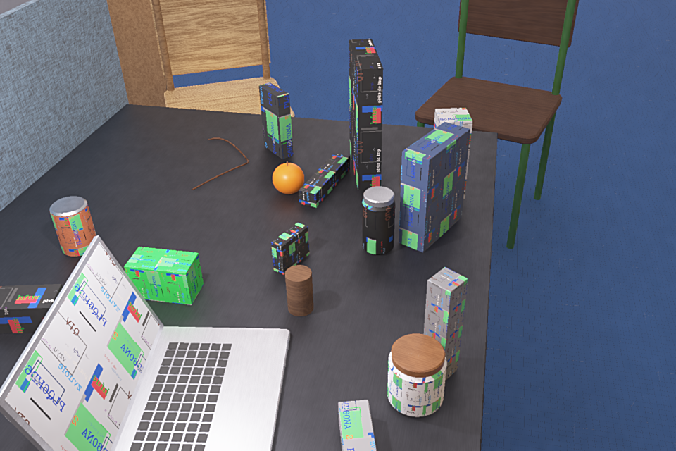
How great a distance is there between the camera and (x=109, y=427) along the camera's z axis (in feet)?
3.181

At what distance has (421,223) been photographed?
1.335m

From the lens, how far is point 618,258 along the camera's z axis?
2.361 meters

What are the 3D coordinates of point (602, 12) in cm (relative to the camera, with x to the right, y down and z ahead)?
(192.7, -155.2, 477.6)

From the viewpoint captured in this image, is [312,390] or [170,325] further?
[170,325]

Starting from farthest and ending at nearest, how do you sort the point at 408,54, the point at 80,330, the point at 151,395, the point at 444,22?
the point at 444,22 > the point at 408,54 > the point at 151,395 > the point at 80,330

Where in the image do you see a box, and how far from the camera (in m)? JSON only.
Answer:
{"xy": [446, 313], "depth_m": 0.990}

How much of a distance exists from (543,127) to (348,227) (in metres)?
1.094

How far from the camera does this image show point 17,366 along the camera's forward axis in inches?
33.06

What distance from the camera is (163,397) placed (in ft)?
3.434

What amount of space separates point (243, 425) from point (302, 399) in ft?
0.345

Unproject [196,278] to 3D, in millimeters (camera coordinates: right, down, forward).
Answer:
(-272, 102, 1262)

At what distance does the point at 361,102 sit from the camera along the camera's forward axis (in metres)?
1.457

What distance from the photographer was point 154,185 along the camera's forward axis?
1.623 meters

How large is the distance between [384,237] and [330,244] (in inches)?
5.14

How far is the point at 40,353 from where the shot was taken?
0.881 m

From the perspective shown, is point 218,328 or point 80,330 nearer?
point 80,330

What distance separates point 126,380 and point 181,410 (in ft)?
0.331
